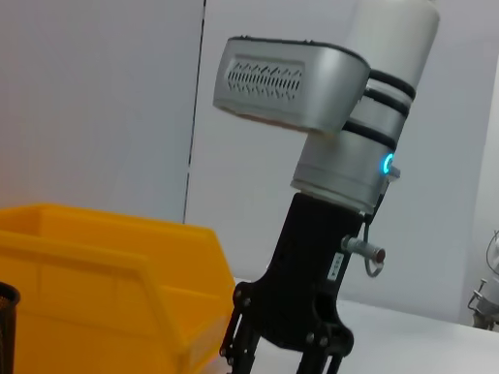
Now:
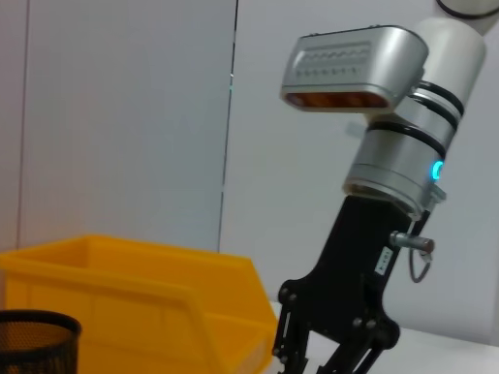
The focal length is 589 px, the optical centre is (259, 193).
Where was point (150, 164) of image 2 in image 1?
[111, 129]
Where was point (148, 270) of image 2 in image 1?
[104, 240]
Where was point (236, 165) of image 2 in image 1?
[204, 135]
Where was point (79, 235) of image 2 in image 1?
[31, 202]
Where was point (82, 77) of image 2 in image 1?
[35, 31]
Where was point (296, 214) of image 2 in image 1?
[264, 188]
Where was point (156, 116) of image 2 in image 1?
[118, 79]
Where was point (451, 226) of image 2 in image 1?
[422, 203]
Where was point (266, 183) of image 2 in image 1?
[235, 155]
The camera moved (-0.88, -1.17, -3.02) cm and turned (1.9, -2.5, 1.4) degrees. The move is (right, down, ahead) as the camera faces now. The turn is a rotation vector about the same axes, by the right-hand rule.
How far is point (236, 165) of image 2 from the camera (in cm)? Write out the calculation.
In image 1: (204, 135)
Lens distortion: small
Without the rotation = (204, 135) rotated by (-1.9, 2.5, -1.4) degrees = (229, 156)
Shift in y = 156 - 165 = -9 px, too small to triangulate
Depth ≈ 90.2 cm
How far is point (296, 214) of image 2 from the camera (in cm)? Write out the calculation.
In image 1: (264, 188)
Lens distortion: small
Without the rotation = (264, 188) rotated by (-1.9, 2.5, -1.4) degrees = (290, 207)
Shift in y = 207 - 214 = -7 px, too small to triangulate
Depth ≈ 87.2 cm
